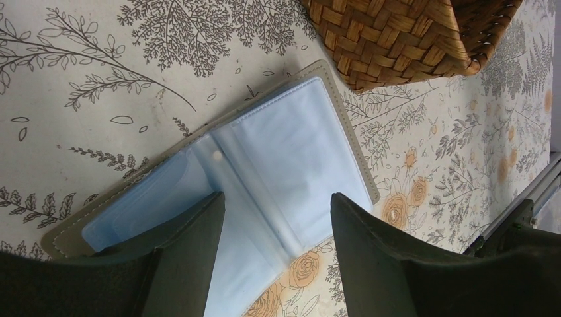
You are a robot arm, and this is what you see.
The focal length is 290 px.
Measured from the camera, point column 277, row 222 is 164 millimetres away.
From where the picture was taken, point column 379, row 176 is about 235 millimetres away.
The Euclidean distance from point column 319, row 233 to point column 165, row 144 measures 105 millimetres.
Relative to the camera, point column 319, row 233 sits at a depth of 180 millimetres.
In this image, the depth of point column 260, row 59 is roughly 162 millimetres.
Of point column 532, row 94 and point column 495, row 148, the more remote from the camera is point column 532, row 94.
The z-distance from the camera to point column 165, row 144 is 136 millimetres.
